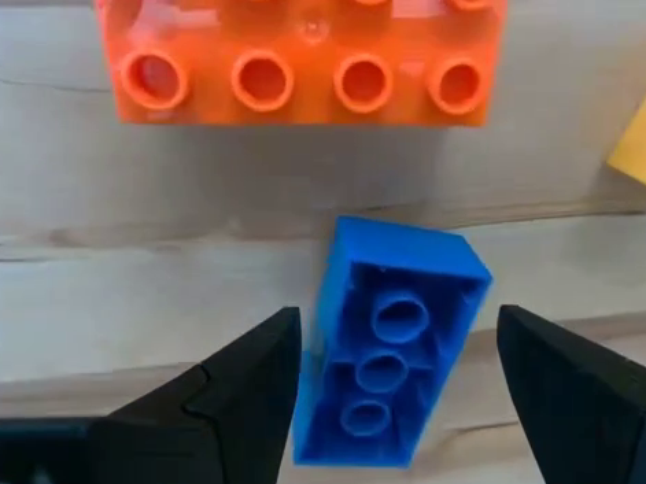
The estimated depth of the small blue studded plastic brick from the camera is 4 inches.
